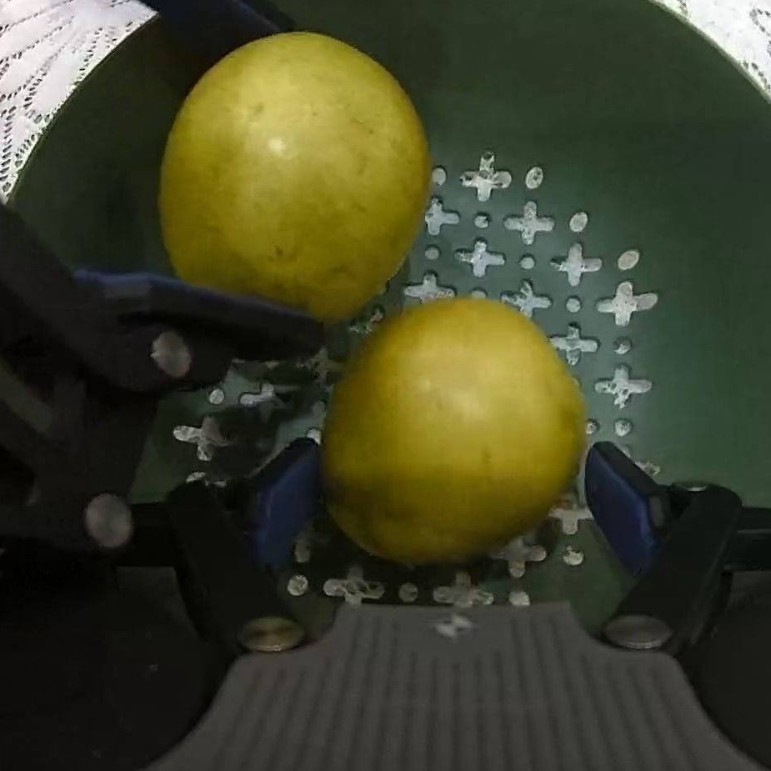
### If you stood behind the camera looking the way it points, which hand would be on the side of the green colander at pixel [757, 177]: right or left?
right

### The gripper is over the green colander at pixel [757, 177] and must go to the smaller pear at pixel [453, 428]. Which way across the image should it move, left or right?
left

